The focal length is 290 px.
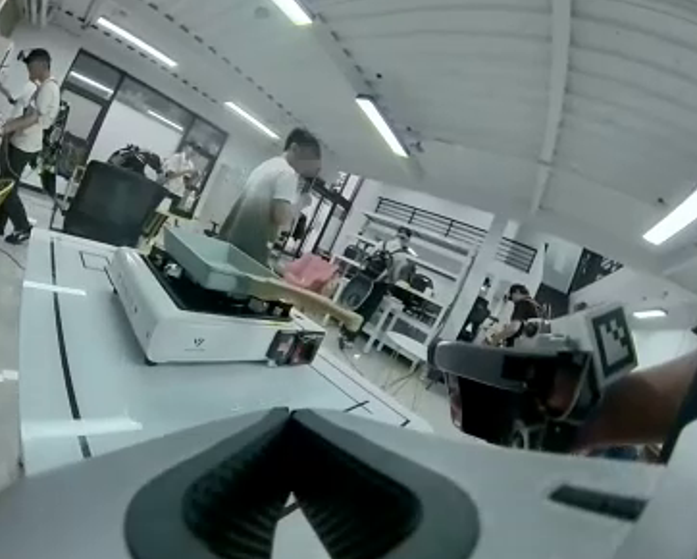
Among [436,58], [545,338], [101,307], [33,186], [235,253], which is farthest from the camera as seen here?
[33,186]

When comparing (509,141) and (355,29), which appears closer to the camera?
(355,29)

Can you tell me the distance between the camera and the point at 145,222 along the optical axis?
1.427m

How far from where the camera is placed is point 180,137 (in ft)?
14.375

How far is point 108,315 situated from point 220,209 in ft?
16.950

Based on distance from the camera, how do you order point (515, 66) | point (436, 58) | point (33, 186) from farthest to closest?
1. point (33, 186)
2. point (436, 58)
3. point (515, 66)

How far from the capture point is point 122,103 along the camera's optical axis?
3.407 m

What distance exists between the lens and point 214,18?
7.312ft

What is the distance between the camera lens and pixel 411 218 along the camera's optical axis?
16.288 ft

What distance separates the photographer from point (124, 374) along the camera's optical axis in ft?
0.820

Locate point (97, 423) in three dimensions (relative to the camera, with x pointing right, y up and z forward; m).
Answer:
(-0.210, -0.128, 0.177)

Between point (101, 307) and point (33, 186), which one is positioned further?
point (33, 186)

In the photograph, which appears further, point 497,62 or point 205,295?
point 497,62

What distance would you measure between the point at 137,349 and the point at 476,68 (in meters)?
2.900

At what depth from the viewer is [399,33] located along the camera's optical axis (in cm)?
200.1

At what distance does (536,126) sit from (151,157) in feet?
14.677

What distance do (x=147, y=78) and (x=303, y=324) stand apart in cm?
551.1

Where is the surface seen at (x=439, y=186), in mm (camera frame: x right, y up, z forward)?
(1492, 1480, 4568)

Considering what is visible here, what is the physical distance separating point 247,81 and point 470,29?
3.136 meters

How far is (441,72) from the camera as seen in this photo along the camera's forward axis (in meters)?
2.307

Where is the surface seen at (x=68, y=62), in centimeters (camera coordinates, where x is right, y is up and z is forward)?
(-394.5, 329.2, 240.9)

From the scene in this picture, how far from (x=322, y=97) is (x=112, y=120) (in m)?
3.501

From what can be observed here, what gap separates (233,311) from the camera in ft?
1.279
